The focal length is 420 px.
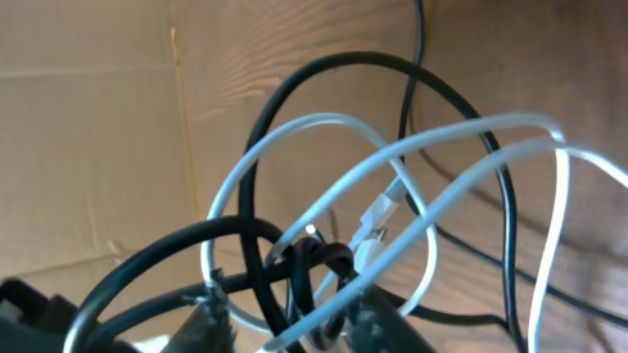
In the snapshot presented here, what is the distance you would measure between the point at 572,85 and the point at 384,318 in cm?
18.1

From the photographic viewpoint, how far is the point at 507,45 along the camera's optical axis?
0.743ft

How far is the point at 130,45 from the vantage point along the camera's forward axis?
2.756ft

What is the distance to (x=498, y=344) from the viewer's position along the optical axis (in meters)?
0.260

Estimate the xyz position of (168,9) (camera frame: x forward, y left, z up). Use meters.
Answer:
(0.874, 0.316, 0.363)

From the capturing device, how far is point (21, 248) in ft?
2.465

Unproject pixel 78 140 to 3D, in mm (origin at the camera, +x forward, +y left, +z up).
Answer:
(797, 475, 73)

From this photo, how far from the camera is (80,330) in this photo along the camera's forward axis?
3.76 inches

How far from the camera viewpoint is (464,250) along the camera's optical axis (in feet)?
0.895

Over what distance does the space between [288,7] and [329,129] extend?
14.0 centimetres

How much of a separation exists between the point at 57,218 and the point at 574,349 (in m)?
0.852

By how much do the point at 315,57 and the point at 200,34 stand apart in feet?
1.311

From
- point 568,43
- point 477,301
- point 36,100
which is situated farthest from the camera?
point 36,100

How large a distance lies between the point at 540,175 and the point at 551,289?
60 millimetres

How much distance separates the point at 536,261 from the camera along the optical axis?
231mm

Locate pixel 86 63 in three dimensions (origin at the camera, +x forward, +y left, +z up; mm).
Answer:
(800, 461, 229)

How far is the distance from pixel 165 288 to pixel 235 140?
0.449 m

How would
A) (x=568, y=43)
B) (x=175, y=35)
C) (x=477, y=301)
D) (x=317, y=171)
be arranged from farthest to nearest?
(x=175, y=35)
(x=317, y=171)
(x=477, y=301)
(x=568, y=43)

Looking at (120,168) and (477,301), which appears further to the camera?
(120,168)

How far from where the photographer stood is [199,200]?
89.6 cm

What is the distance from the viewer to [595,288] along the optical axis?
0.208 meters

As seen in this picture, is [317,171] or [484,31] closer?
[484,31]

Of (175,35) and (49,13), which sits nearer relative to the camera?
(49,13)
